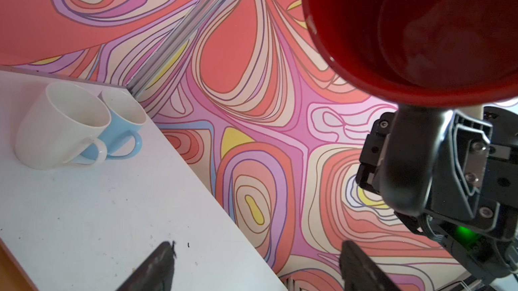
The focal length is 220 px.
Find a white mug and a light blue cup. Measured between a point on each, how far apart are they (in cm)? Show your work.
White mug: at (64, 121), depth ~ 28.0 cm
Light blue cup: at (122, 124), depth ~ 36.8 cm
Gap across the image ~ 2.0 cm
Depth gap = 36.8 - 28.0 = 8.8 cm
Straight-line distance = sqrt(gap across the image**2 + depth gap**2) = sqrt(2.0**2 + 8.8**2) = 9.0 cm
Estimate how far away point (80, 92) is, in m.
0.336
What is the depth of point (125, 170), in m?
0.438
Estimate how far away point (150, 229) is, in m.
0.394
